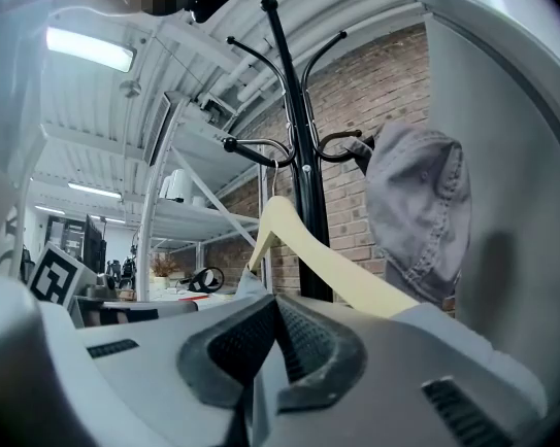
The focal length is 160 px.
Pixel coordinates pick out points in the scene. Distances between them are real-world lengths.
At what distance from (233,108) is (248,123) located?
225 millimetres

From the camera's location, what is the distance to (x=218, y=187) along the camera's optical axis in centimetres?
136.3

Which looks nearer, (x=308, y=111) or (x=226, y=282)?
(x=308, y=111)

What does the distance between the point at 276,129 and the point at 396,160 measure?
1194 millimetres

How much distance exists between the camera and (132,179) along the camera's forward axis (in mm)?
2373

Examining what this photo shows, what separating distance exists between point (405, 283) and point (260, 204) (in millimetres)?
893

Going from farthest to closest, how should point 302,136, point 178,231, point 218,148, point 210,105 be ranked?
point 210,105, point 178,231, point 218,148, point 302,136

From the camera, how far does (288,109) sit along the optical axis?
26.9 centimetres

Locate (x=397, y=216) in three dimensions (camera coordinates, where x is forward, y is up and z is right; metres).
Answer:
(0.116, 0.005, 0.100)

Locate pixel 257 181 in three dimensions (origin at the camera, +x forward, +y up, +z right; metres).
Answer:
(1.157, 0.319, -0.172)

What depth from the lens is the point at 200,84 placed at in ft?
3.787

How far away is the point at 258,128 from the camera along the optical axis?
1271mm

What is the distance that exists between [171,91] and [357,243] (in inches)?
79.18

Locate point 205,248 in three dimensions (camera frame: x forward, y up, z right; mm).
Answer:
(1564, -273, -794)

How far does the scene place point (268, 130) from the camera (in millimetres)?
1168

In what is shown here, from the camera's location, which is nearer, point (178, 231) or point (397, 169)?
point (397, 169)

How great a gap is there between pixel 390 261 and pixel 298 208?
0.538 ft

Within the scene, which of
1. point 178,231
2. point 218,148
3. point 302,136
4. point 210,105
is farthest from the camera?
point 210,105

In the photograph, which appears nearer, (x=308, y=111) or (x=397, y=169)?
(x=397, y=169)

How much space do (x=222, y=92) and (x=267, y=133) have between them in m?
0.558

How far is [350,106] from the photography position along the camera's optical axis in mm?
714

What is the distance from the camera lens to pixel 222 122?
4.458ft

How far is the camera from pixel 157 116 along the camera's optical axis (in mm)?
1185
